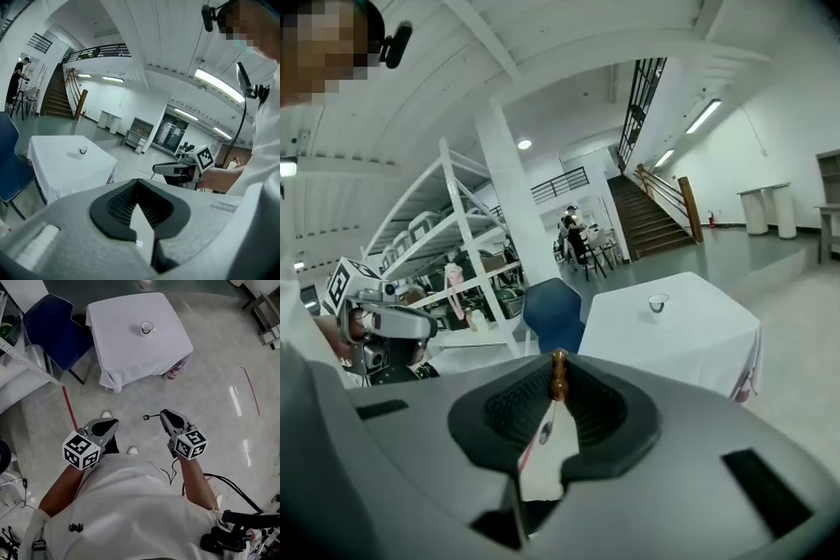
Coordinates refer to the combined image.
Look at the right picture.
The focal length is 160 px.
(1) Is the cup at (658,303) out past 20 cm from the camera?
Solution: Yes
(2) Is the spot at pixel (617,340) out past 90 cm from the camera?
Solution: No
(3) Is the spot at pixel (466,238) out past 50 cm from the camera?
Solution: Yes
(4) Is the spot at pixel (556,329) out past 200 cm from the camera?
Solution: No
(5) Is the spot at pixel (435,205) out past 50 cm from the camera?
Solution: Yes
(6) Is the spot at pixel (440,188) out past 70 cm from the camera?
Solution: Yes
